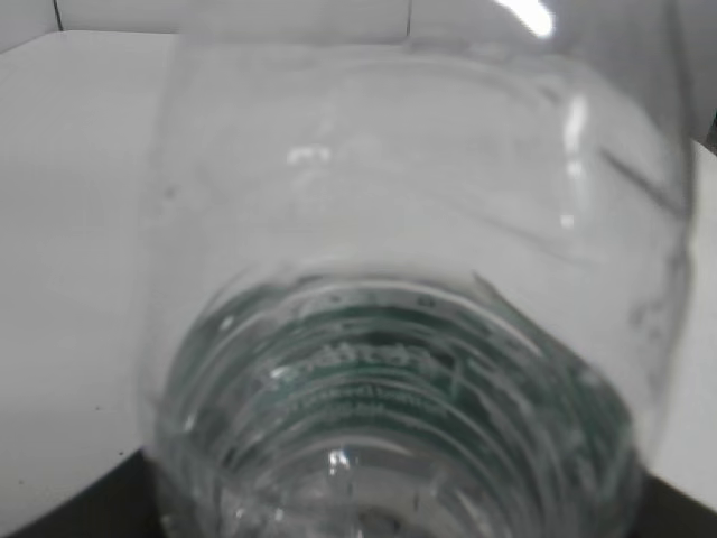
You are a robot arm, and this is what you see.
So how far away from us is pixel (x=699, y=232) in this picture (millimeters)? 297 mm
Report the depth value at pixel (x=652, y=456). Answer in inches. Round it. 7 in
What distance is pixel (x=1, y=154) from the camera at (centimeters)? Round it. 34 cm
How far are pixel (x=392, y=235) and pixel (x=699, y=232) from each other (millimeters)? 165 mm
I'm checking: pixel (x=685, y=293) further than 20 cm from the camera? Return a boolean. true
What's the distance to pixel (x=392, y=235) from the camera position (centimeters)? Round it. 28 cm
